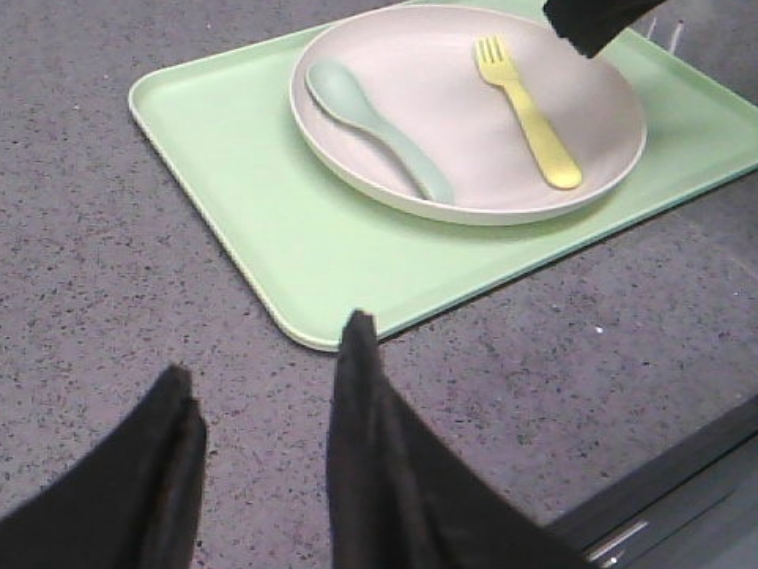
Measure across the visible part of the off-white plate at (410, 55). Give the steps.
Real span ≈ 22.1 cm
Opposite edges: (291, 90), (643, 140)
Apparent span = sqrt((643 - 291)^2 + (140 - 90)^2) = 356 px
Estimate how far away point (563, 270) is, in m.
0.431
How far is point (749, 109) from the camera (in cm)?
52.8
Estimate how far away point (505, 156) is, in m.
0.496
